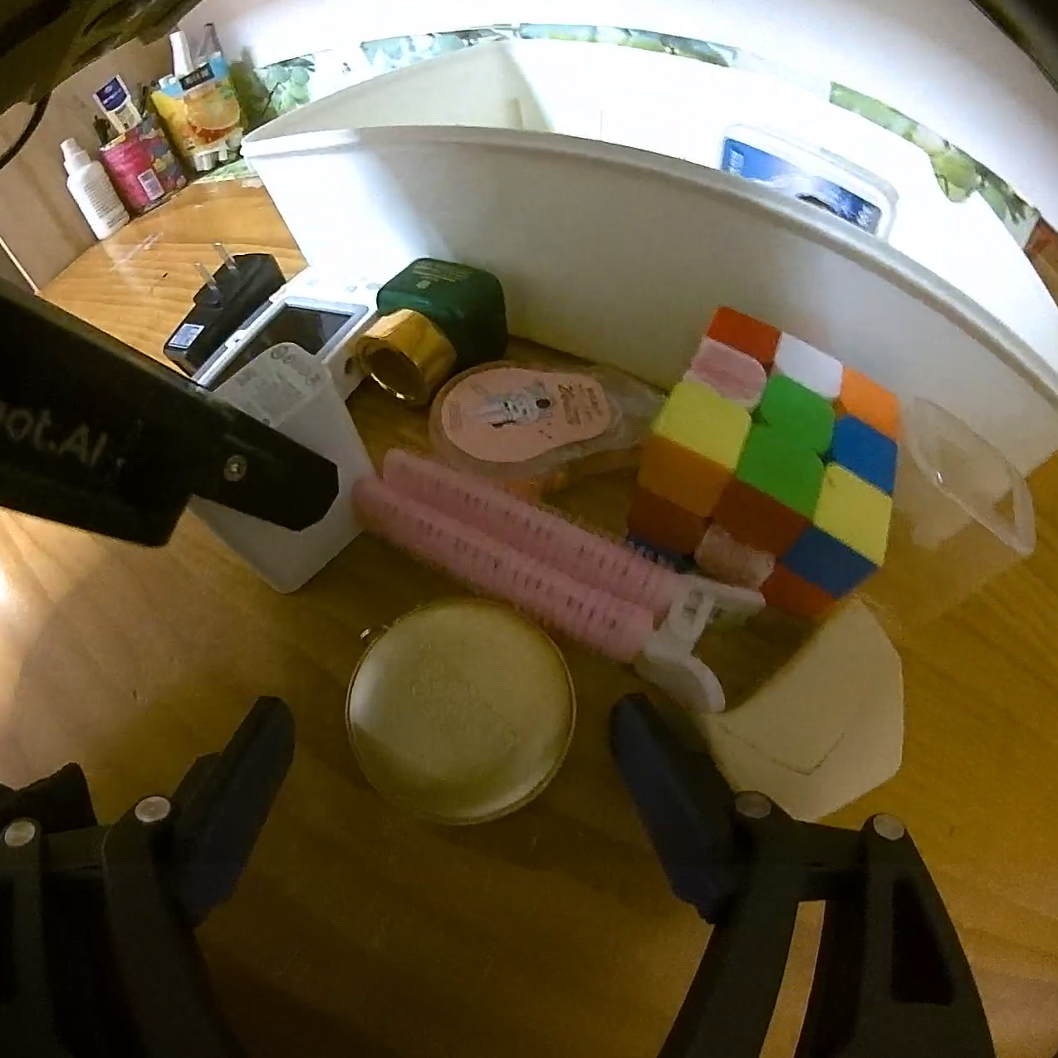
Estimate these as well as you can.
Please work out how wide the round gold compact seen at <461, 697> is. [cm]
5.3
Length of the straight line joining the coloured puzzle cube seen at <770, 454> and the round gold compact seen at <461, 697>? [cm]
8.9
